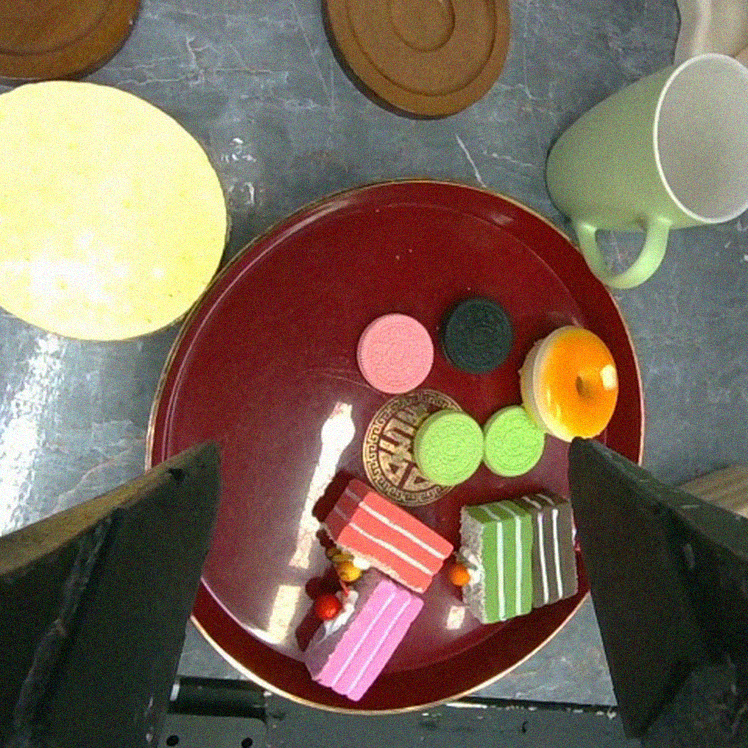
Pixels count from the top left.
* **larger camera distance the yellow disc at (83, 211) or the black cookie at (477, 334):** the black cookie
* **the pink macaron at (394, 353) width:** 1.8 inches
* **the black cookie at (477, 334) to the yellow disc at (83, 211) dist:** 8.3 inches
